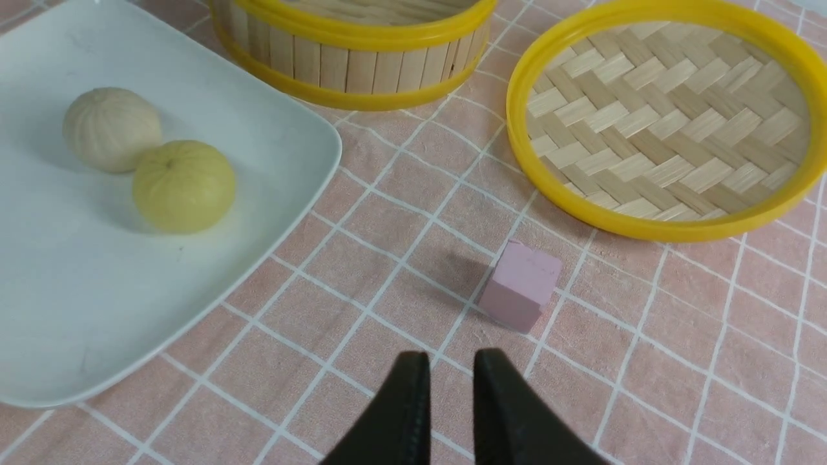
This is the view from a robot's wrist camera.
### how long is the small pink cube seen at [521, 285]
close to 5 centimetres

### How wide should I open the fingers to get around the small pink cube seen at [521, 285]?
The small pink cube seen at [521, 285]: about 3 centimetres.

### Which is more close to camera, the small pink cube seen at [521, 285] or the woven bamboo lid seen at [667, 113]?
The small pink cube is closer to the camera.

